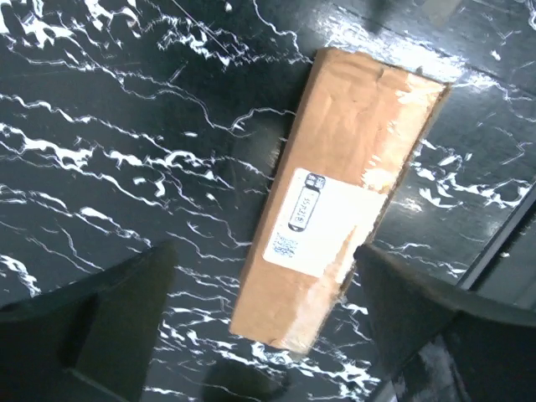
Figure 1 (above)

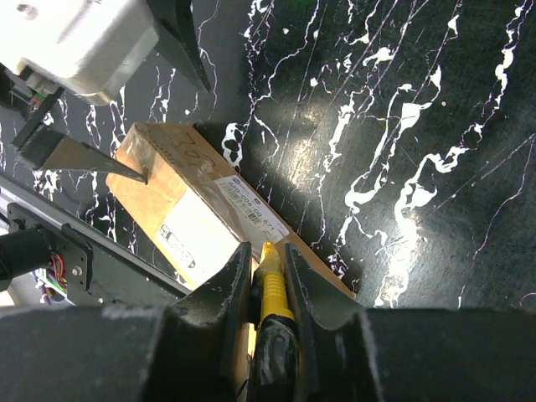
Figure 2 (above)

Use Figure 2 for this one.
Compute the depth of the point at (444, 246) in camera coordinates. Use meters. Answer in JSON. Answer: {"result_m": 0.250}
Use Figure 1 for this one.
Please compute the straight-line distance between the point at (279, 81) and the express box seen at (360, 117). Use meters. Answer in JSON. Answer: {"result_m": 0.092}
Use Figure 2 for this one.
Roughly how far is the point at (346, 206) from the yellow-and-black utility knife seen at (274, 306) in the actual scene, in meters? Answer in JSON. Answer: {"result_m": 0.199}
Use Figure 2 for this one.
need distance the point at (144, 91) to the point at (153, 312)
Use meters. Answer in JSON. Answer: {"result_m": 0.369}
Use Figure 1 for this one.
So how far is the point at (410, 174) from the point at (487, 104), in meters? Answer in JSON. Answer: {"result_m": 0.079}
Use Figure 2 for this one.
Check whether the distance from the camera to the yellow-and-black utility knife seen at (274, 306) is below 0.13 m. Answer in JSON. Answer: {"result": true}
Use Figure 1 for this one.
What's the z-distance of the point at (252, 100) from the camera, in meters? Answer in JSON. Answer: {"result_m": 0.268}
